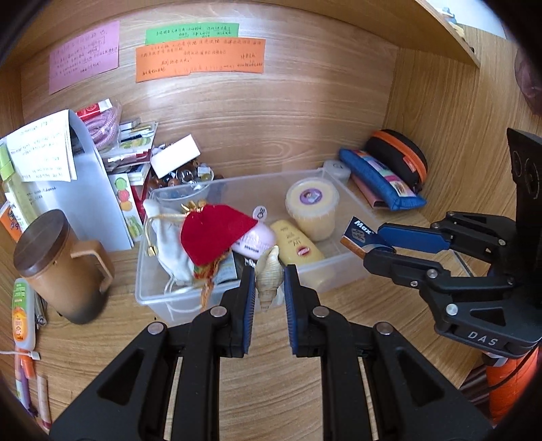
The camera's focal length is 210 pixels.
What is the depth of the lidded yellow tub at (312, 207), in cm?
25.9
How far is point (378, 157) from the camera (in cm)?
39.2
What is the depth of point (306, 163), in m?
0.440
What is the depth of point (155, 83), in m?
0.236
